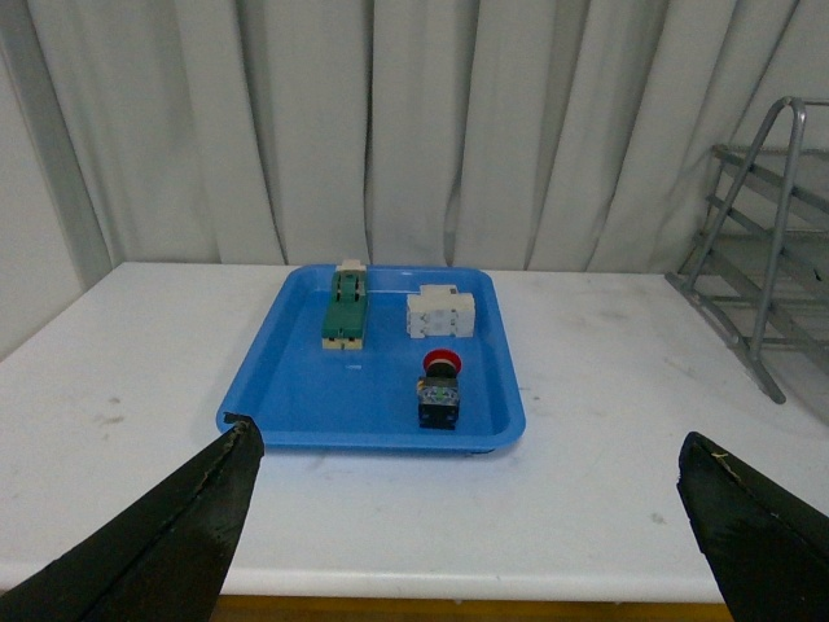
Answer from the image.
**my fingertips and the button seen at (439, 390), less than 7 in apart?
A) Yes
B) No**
B)

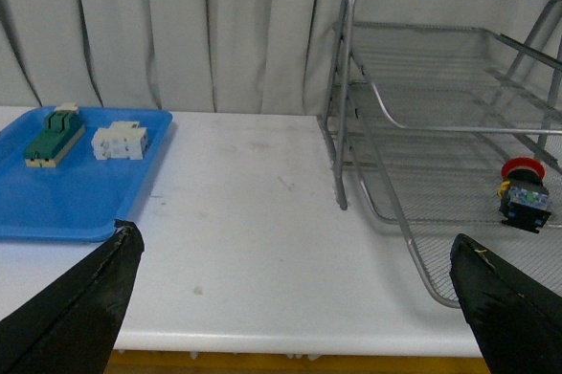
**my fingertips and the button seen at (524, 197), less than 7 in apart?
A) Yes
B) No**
B)

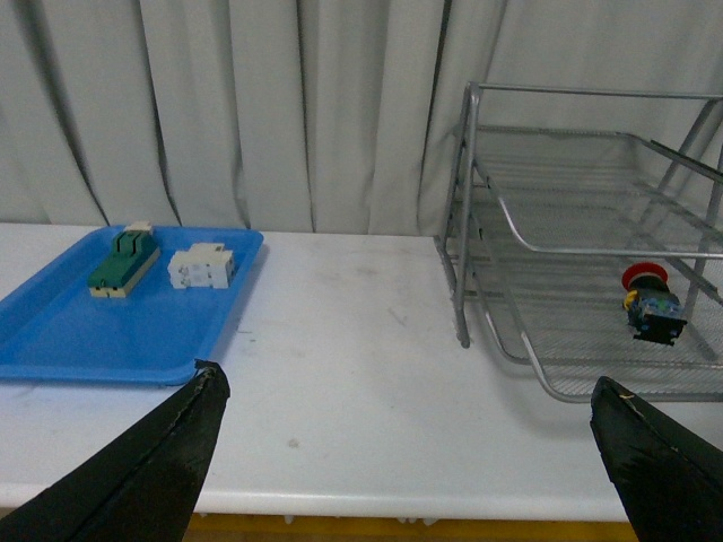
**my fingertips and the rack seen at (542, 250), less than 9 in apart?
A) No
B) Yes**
A)

